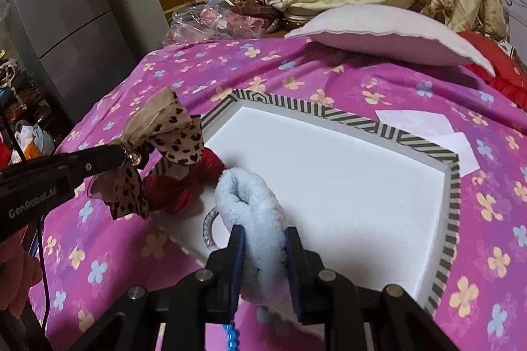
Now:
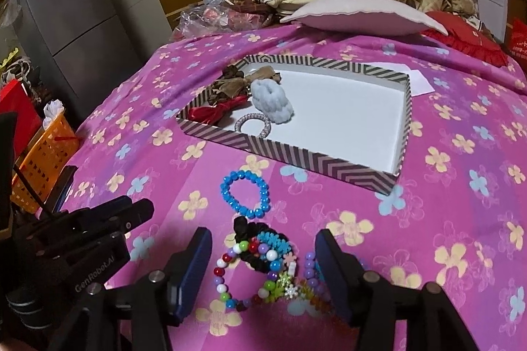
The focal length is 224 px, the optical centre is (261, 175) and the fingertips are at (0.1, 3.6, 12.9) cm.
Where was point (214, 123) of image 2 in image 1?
[175, 213]
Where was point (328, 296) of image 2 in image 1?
out of view
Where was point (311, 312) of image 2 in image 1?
out of view
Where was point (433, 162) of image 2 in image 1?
[458, 303]
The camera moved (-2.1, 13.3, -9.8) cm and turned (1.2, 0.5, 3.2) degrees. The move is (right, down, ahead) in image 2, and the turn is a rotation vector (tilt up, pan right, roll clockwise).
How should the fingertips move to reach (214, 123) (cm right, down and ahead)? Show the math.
Match in image 1: (175, 213)
Lens distortion: small
Without the rotation = (175, 213) rotated by (-1.2, -0.5, -3.2) degrees = (175, 223)
Disparity in y = 223 − 123 = 100 px
Pixels from centre = 223 − 175 = 48 px
Depth = (focal length × move down − pixels from centre × move ahead) ÷ disparity = (224 × 13.3 − 48 × (-9.8)) ÷ 100 = (2979.2 − (-470.4)) ÷ 100 = 3449.6 ÷ 100 = 34.5 cm
Right of the camera ≈ -7.5 cm
Down from the camera ≈ -8.4 cm
Offset = (right, down, depth) − fingertips = (-7.5, -8.4, 34.5) − (0.1, 3.6, 12.9) = (-7.6, -12.0, 21.6) cm
Between the fingers? no
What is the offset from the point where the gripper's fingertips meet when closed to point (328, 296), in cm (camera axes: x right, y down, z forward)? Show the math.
Match in image 1: out of view, so can't triangulate
Estimated depth ≈ 16.5 cm
Right of the camera ≈ 5.7 cm
Down from the camera ≈ 10.4 cm
Offset = (right, down, depth) − fingertips = (5.7, 10.4, 16.5) − (0.1, 3.6, 12.9) = (5.6, 6.8, 3.6) cm
Between the fingers? no
